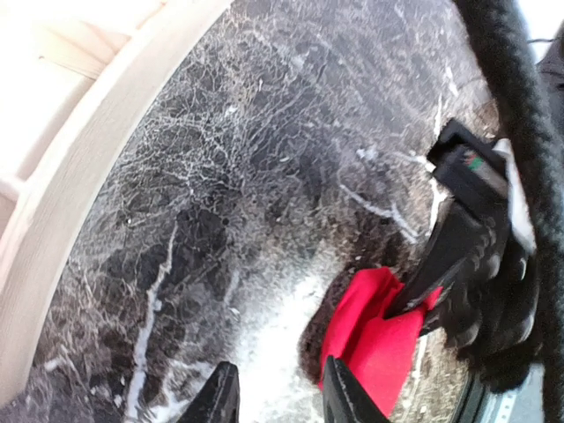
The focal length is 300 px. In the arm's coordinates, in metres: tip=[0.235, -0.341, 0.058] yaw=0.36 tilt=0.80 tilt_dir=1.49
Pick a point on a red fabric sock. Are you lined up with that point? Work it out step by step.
Red fabric sock: at (374, 345)
Where the gripper would land, going straight down: (240, 350)
Gap right in the image ≈ 0.059 m
Gap up in the image ≈ -0.001 m
Image right, in the arm's axes = (cos(yaw), sin(yaw)) = (cos(0.36), sin(0.36)) = (0.936, 0.352)
Image up, in the arm's axes = (-sin(yaw), cos(yaw)) = (-0.352, 0.936)
Move = gap right × image right + gap up × image up = 0.059 × (0.936, 0.352) + (-0.001) × (-0.352, 0.936) = (0.056, 0.020) m
Target = tip + move = (0.235, -0.341) + (0.056, 0.020) = (0.291, -0.321) m
Length of the move = √(0.056² + 0.020²) = 0.059 m
Lined up (within 0.02 m)? 0.059 ≥ 0.02, so no
